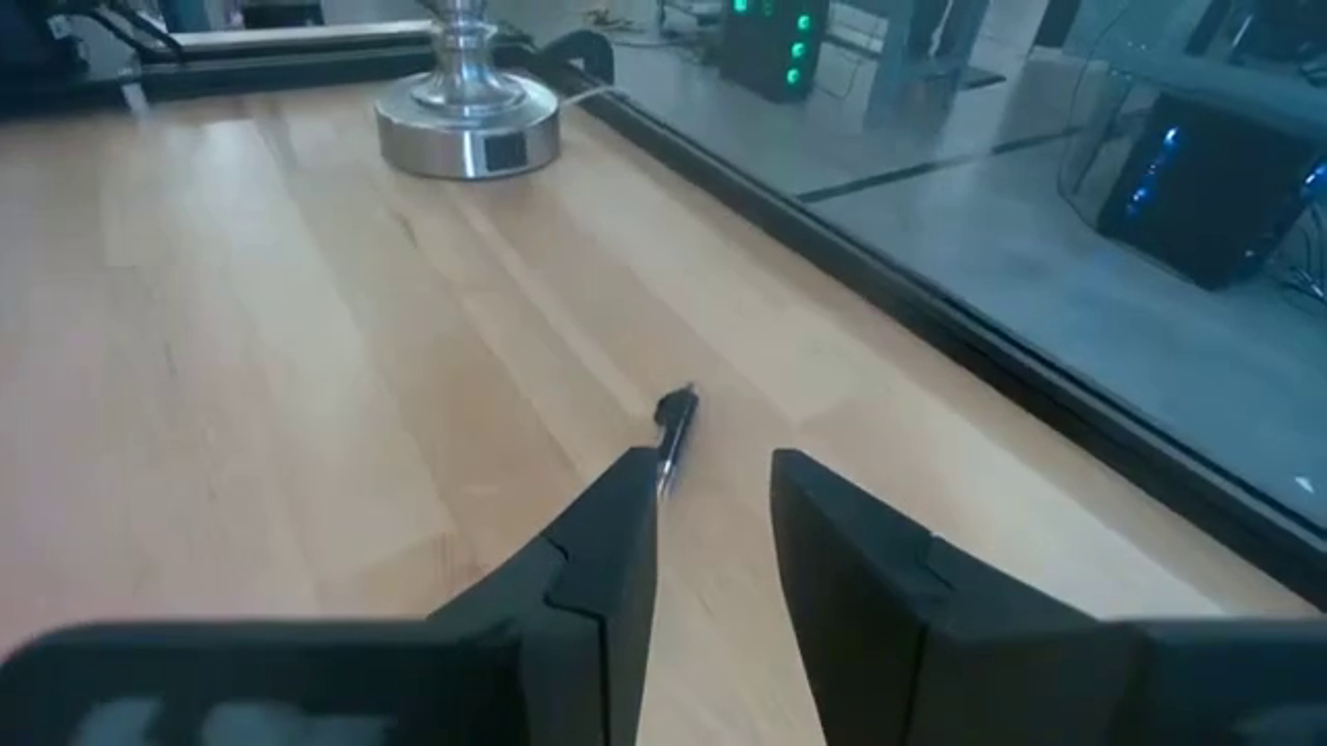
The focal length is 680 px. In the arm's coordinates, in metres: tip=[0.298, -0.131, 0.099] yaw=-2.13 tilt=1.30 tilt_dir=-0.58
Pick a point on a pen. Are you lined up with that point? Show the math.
Pen: at (672, 432)
Where the gripper would land, going straight down: below the image
Error right in the image ≈ 0.000 m
Error up in the image ≈ 0.131 m
Image right, in the arm's axes = (cos(yaw), sin(yaw)) = (cos(-2.13), sin(-2.13)) = (-0.531, -0.848)
Image up, in the arm's axes = (-sin(yaw), cos(yaw)) = (0.848, -0.531)
Move = error right * image right + error up * image up = 0.000 * (-0.531, -0.848) + 0.131 * (0.848, -0.531) = (0.111, -0.070) m
New position = tip + move = (0.298, -0.131) + (0.111, -0.070) = (0.409, -0.201) m
Length of the move = sqrt(0.111^2 + (-0.070)^2) = 0.131 m
Lined up (within 0.02 m)? 0.131 >= 0.02, so no
